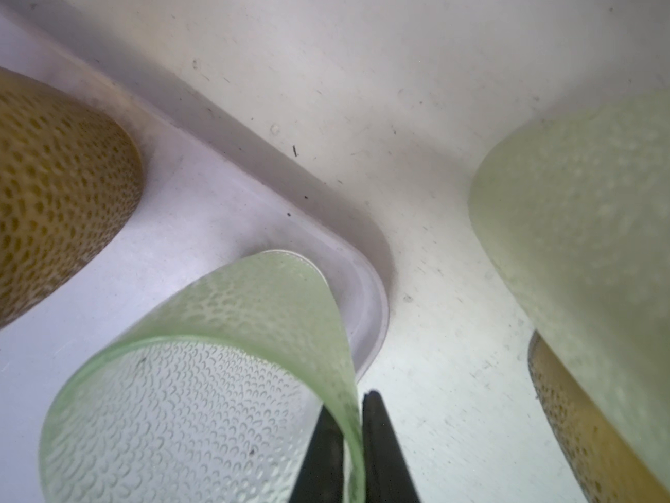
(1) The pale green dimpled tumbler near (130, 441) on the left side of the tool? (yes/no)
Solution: Yes
